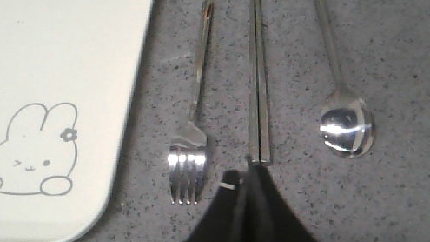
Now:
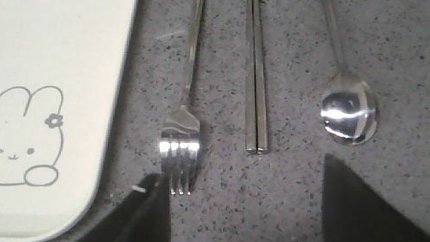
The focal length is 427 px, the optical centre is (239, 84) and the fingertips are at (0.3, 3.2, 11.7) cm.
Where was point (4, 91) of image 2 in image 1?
[22, 108]
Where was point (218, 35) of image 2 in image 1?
[223, 56]
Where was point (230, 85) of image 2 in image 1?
[235, 102]
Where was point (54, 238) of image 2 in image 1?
out of view
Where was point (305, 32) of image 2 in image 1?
[305, 53]
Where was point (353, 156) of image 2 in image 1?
[351, 168]
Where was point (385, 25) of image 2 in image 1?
[380, 47]
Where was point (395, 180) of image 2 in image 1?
[391, 190]
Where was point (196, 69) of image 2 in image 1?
[203, 87]
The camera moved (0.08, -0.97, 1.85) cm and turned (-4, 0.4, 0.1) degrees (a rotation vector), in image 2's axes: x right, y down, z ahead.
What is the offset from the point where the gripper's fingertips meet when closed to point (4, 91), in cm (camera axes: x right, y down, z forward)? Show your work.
In image 1: (22, 108)
Lens distortion: small
With the camera's turn undone = (22, 108) rotated by (4, -0.4, -0.1) degrees = (19, 79)
Shift in x = 19 - 4 = 15 px
Pixels from centre = 19 - 239 = -220 px
Depth = (focal length * move right - pixels from centre * move ahead) / shift = (427 * 0.08 - (-220) * 1.85) / 15 = (34.16 - (-407)) / 15 = 441.16 / 15 = 29.4 cm
Right of the camera ~ -16.0 cm
Down from the camera ~ 0.5 cm
From the fingertips = (right, down, depth) - fingertips = (-16.0, 0.5, 29.4) - (0.3, 3.2, 11.7) = (-16.3, -2.7, 17.7) cm
Between the fingers? no
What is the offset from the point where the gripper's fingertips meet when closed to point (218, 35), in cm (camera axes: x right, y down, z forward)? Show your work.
In image 1: (223, 56)
Lens distortion: small
With the camera's turn undone = (223, 56) rotated by (4, -0.4, -0.1) degrees = (220, 26)
Shift in y = 26 - 35 = -9 px, too small to triangulate
Depth by eye ~ 32.2 cm
Right of the camera = (x - centre x) * depth / focal length = (218 - 239) * 32.2 / 427 = -1.6 cm
Down from the camera = (y - centre y) * depth / focal length = (35 - 84) * 32.2 / 427 = -3.7 cm
From the fingertips = (right, down, depth) - fingertips = (-1.6, -3.7, 32.2) - (0.3, 3.2, 11.7) = (-1.9, -6.9, 20.5) cm
Between the fingers? no
